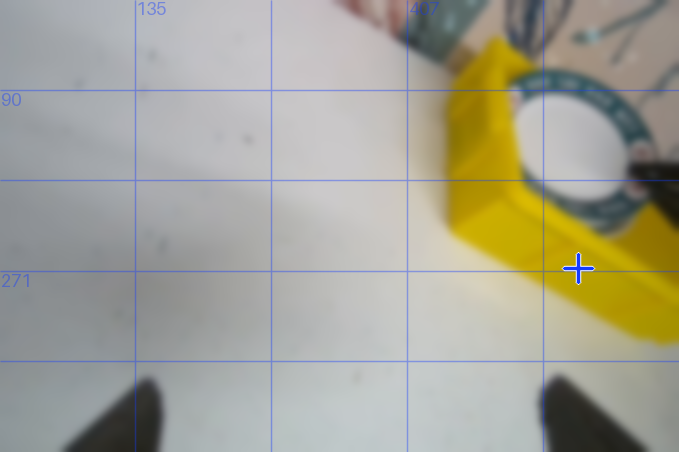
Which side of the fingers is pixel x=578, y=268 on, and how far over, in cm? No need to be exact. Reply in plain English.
It's 24 centimetres right.
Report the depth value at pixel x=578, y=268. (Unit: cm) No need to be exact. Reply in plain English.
I'd say 41 centimetres.
